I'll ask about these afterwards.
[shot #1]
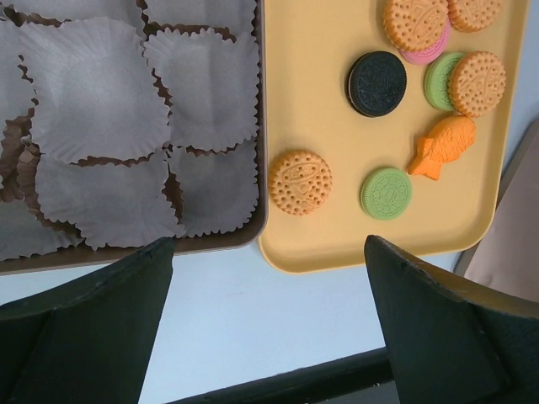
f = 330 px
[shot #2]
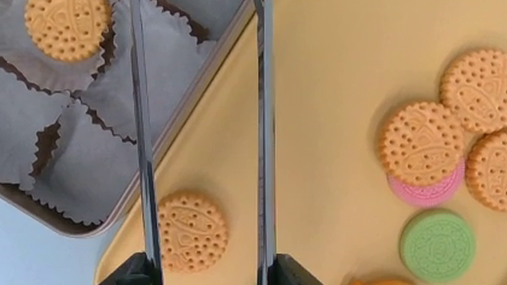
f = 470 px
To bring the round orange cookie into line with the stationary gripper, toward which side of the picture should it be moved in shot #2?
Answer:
left
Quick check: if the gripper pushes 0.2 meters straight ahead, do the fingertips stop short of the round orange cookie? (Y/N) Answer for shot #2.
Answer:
N
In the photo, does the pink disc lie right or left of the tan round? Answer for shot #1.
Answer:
right
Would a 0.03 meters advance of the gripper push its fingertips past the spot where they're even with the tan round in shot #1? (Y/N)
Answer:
N
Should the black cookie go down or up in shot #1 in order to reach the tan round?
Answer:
down
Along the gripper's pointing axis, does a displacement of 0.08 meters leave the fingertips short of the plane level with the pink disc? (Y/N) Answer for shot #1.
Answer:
Y
